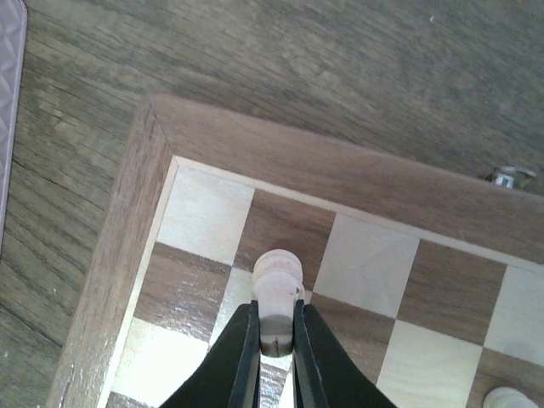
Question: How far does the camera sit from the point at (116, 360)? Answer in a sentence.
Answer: The point at (116, 360) has a depth from the camera of 12.4 cm.

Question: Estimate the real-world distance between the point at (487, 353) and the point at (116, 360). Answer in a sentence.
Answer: Measured point to point, the point at (487, 353) and the point at (116, 360) are 13.4 cm apart.

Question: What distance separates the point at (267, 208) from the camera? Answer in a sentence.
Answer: The range from the camera to the point at (267, 208) is 12.2 cm.

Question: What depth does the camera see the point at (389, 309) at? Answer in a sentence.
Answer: Looking through the camera, the point at (389, 309) is about 11.7 cm away.

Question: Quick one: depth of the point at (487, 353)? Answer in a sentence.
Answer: The range from the camera to the point at (487, 353) is 11.3 cm.

